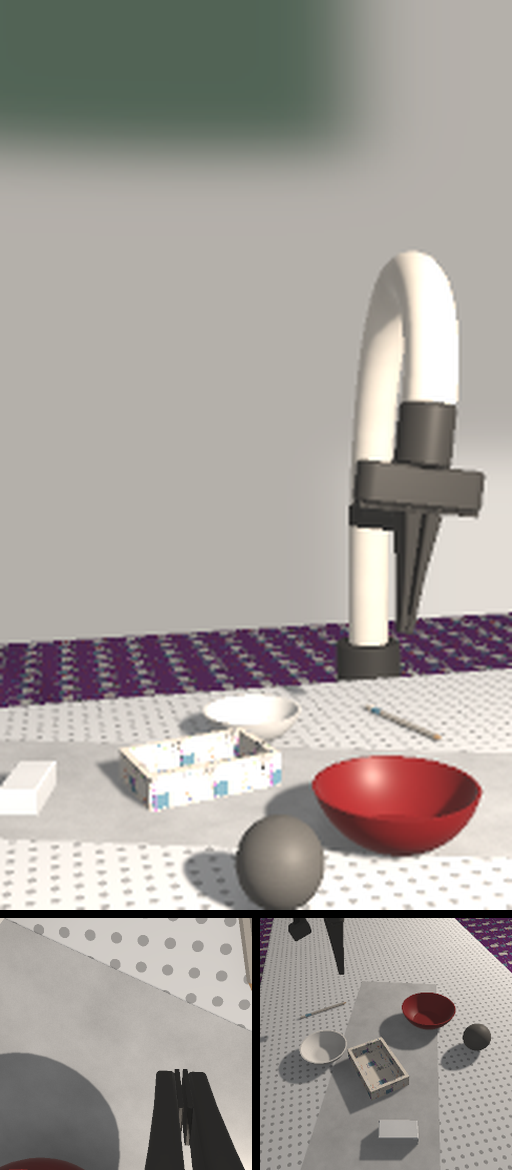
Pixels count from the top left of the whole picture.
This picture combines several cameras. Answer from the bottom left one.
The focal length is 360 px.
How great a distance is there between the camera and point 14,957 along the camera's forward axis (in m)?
0.23

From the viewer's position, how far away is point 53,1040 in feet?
0.84

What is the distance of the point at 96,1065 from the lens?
0.849 feet

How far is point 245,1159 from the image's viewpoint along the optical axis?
0.885 ft

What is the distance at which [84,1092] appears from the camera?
0.27 meters
